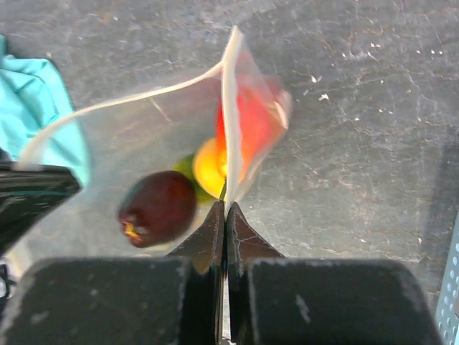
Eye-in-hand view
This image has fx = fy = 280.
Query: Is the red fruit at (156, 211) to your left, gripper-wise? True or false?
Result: true
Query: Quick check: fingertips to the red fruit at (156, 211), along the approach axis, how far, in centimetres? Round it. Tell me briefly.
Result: The axial distance from the jaws to the red fruit at (156, 211) is 6 cm.
